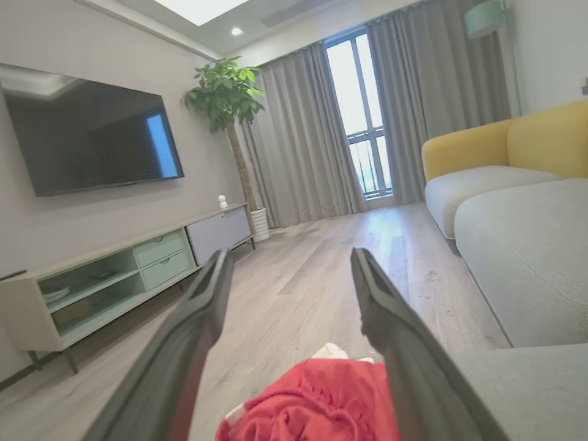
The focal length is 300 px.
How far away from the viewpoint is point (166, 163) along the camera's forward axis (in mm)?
2534

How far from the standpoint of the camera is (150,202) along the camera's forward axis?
2410 millimetres

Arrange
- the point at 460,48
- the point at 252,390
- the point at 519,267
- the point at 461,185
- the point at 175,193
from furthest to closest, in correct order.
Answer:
the point at 460,48
the point at 175,193
the point at 461,185
the point at 252,390
the point at 519,267

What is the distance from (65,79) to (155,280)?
1.37 m

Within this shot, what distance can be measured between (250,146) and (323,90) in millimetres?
1157

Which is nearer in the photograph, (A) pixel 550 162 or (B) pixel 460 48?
(A) pixel 550 162

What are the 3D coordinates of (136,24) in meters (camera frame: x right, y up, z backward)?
(-1.345, 1.679, -2.550)

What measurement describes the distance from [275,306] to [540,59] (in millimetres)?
2700

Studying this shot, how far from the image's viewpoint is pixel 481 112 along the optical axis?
3.17m

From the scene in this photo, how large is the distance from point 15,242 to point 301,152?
3.00 metres

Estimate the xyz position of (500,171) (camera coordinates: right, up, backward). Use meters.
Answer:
(1.275, 0.301, -1.850)

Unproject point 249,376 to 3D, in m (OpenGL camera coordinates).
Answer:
(-0.162, -0.572, -1.059)

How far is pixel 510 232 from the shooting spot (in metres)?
0.85

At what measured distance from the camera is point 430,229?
7.496 feet

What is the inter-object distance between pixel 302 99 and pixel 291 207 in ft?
4.47

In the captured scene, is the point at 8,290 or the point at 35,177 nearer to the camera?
the point at 8,290

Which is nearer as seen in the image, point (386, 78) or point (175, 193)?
point (175, 193)

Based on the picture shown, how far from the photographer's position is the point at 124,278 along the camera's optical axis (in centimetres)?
168.6

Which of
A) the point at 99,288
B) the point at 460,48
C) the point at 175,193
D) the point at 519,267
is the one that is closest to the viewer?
the point at 519,267

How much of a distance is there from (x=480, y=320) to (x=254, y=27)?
361.6 centimetres

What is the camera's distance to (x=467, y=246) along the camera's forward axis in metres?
1.20

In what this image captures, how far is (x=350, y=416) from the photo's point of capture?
24.2 centimetres

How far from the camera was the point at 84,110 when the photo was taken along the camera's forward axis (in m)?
1.92
